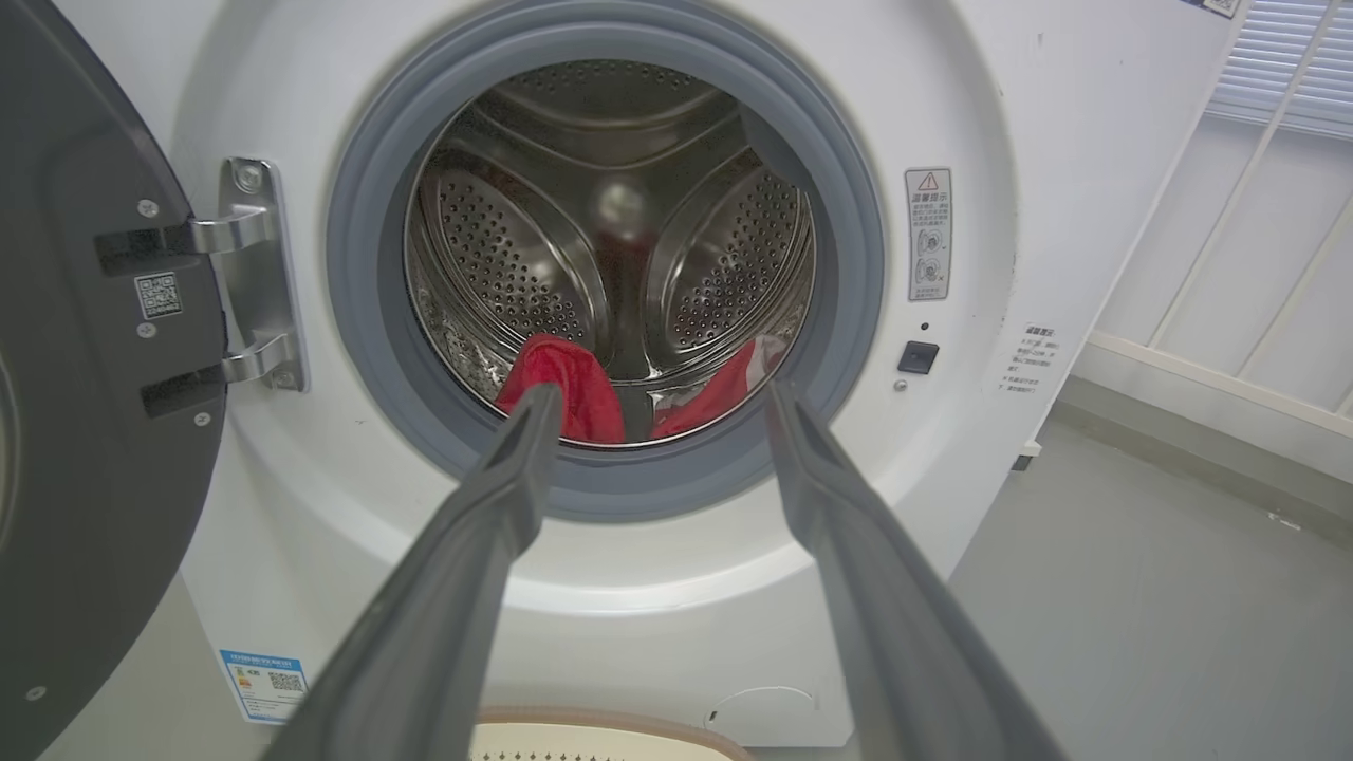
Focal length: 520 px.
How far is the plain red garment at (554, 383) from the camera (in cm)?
53.3
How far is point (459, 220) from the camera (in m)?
0.684
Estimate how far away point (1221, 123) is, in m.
1.216
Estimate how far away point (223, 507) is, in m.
0.354
